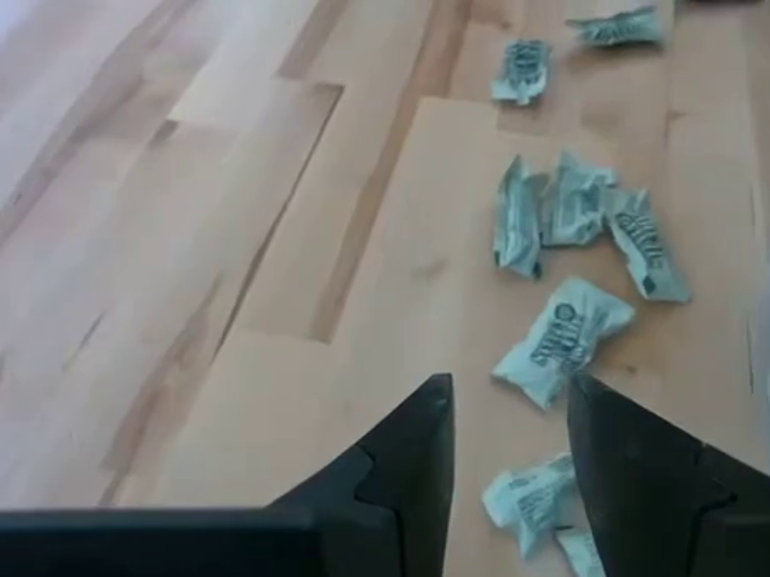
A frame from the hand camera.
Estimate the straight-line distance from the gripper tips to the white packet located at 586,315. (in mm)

113

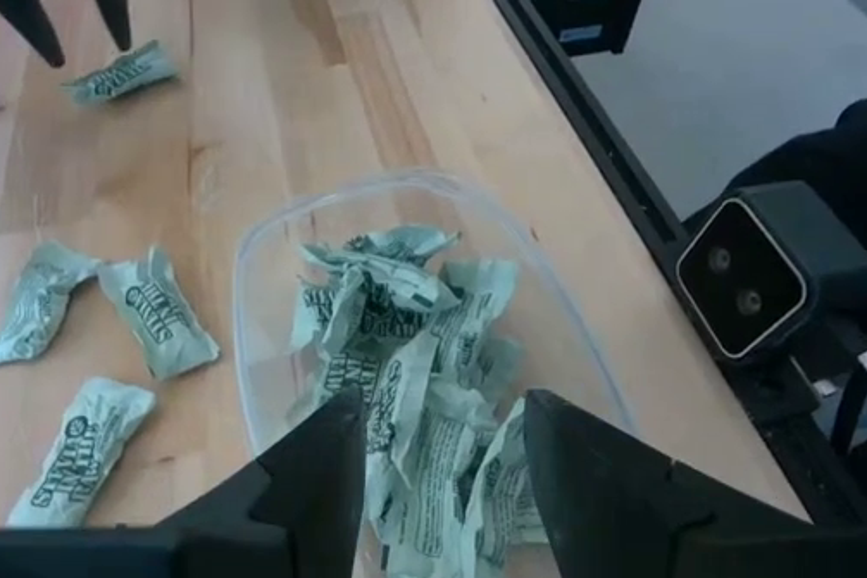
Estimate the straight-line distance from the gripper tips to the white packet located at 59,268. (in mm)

198

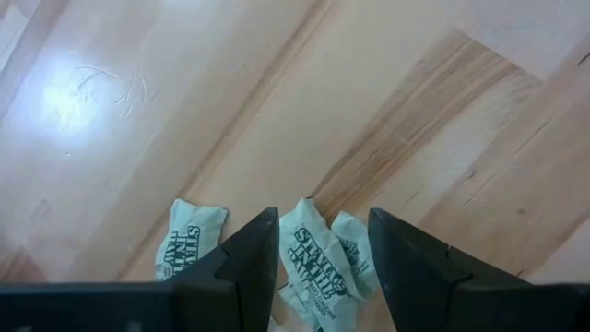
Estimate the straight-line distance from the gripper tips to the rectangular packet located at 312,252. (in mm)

29

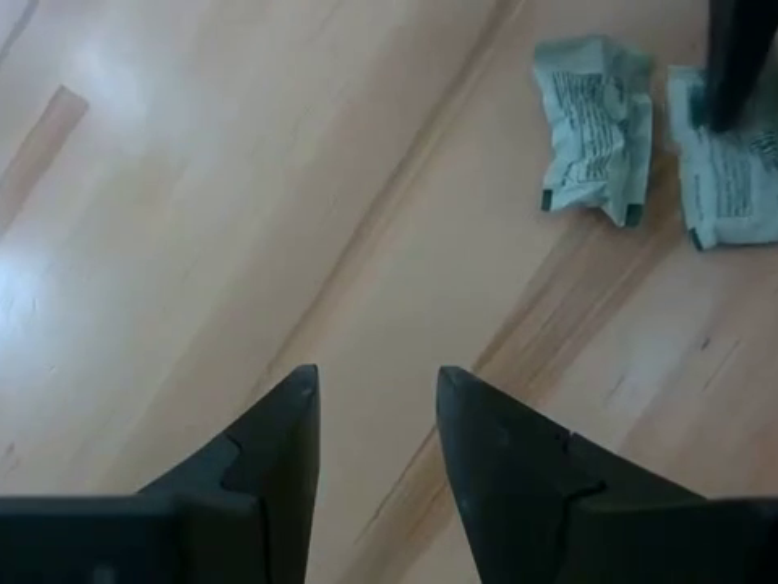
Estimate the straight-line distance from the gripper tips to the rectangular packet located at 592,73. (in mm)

119

